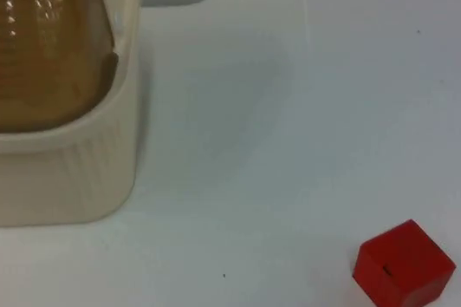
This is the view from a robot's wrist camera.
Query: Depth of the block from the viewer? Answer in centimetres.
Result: Roughly 39.3 centimeters.
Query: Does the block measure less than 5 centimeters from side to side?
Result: no
